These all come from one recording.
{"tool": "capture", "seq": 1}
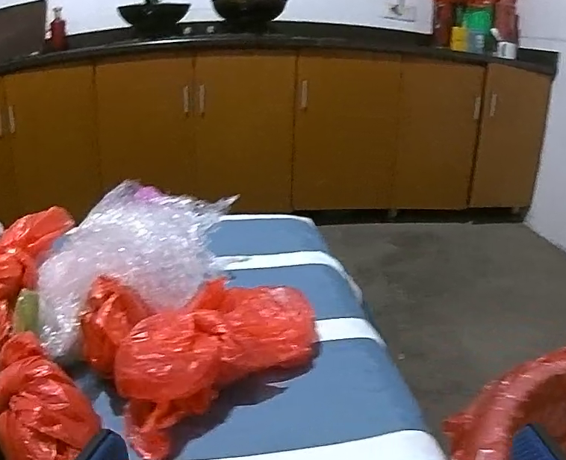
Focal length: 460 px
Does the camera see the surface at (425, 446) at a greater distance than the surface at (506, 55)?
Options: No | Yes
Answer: No
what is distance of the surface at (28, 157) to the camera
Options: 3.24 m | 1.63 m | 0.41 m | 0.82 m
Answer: 1.63 m
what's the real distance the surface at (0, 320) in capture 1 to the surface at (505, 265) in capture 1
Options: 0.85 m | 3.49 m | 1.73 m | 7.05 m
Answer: 1.73 m
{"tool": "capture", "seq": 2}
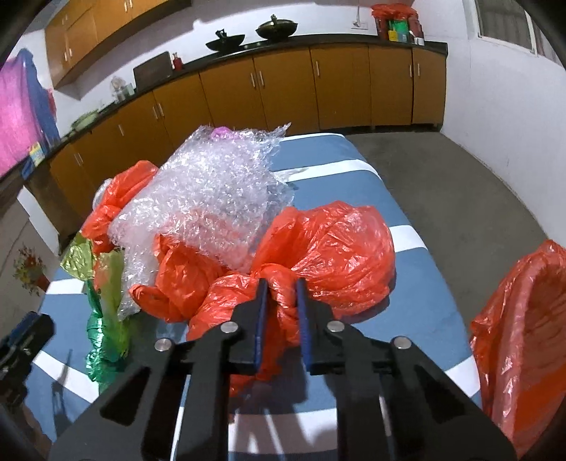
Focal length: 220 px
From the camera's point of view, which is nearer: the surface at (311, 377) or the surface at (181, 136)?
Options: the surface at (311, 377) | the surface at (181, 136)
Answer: the surface at (311, 377)
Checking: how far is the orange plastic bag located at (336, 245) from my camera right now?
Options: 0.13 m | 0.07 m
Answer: 0.13 m
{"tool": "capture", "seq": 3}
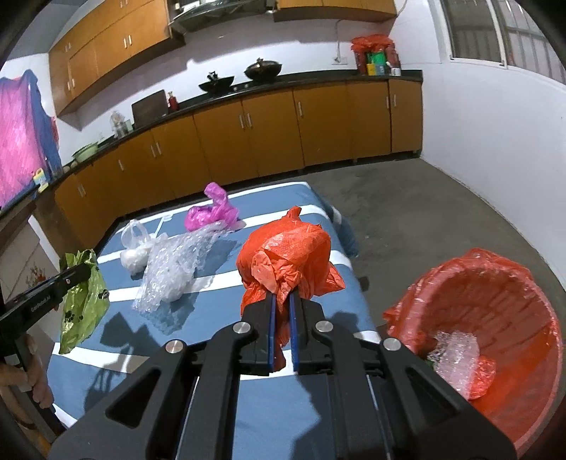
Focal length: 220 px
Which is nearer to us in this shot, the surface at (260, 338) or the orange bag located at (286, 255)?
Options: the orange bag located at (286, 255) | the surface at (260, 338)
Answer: the surface at (260, 338)
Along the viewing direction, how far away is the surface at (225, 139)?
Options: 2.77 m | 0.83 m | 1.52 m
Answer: 1.52 m
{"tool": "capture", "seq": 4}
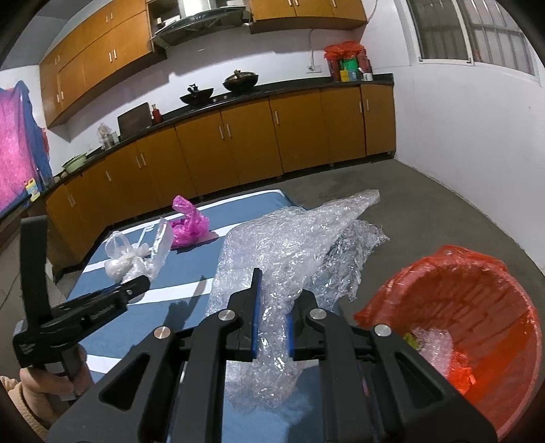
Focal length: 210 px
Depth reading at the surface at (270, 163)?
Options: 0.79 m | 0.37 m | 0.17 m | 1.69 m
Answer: 1.69 m
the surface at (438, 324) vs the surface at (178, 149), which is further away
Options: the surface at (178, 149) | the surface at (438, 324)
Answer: the surface at (178, 149)
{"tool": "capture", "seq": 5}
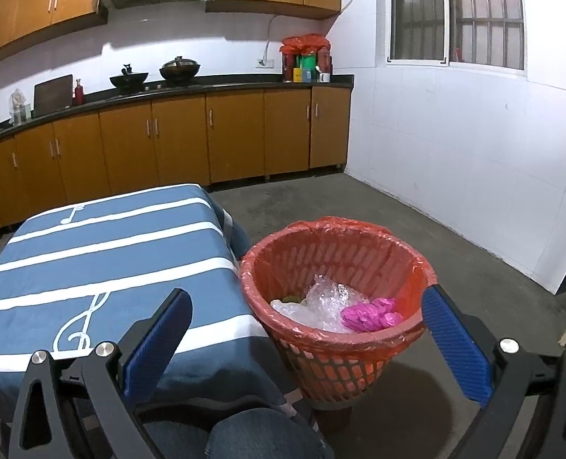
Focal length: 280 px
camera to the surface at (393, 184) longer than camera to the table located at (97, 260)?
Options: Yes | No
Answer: Yes
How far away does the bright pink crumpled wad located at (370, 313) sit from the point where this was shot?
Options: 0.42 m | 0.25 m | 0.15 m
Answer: 0.42 m
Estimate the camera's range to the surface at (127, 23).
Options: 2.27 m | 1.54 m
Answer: 1.54 m
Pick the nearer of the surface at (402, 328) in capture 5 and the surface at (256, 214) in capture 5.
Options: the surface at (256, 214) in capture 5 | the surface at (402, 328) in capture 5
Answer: the surface at (402, 328) in capture 5
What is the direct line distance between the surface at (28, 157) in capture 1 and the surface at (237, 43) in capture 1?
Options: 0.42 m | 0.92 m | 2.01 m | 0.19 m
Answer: 0.92 m
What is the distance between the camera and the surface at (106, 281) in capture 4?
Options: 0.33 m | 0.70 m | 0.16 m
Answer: 0.33 m
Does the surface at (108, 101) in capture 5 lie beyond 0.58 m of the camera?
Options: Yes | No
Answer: Yes
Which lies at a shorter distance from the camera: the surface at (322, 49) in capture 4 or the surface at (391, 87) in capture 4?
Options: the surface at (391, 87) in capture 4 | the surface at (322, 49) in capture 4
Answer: the surface at (391, 87) in capture 4
